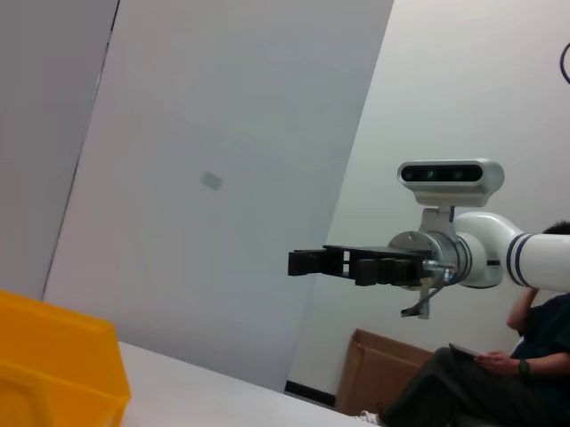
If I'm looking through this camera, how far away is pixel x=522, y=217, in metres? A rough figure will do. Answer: 2.70 m
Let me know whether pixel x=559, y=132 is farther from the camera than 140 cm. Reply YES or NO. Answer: YES
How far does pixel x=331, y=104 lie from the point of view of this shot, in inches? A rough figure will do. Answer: 33 in
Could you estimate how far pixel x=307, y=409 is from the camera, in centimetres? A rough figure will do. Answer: 74 cm
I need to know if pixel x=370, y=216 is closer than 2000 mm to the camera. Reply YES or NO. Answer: NO
